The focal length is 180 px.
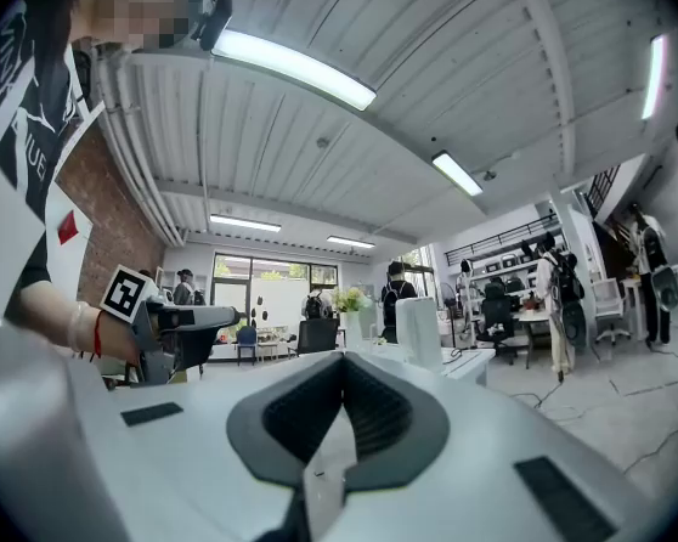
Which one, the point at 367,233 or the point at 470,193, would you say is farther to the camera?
the point at 367,233

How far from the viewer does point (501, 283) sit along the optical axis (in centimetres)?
263.8

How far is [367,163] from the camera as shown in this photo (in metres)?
2.191

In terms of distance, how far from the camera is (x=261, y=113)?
1.394m

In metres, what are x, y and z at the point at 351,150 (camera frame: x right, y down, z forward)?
(0.152, -1.467, 1.962)

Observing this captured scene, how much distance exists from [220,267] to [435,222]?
17.120 ft

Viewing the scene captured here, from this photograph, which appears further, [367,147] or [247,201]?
[247,201]

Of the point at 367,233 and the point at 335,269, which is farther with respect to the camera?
the point at 335,269

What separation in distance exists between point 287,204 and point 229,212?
1.176m

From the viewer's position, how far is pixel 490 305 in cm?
247.6

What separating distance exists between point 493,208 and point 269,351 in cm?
591.3

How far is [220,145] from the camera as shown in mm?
1658

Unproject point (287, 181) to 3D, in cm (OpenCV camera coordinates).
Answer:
(-76.0, -130.1, 245.3)

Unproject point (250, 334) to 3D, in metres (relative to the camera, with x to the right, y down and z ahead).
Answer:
(-1.963, 1.437, 3.781)

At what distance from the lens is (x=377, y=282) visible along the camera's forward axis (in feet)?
18.318

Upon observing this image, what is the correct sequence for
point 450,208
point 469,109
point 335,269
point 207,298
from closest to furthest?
point 469,109, point 450,208, point 207,298, point 335,269

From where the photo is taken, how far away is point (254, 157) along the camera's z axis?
193.5 cm

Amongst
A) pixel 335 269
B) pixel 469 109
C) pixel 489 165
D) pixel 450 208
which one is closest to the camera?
pixel 469 109

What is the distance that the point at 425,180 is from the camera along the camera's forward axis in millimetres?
2470

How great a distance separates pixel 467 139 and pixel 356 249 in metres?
3.785

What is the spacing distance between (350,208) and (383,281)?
3.075m

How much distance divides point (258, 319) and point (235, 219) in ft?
8.629

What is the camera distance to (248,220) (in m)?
2.763
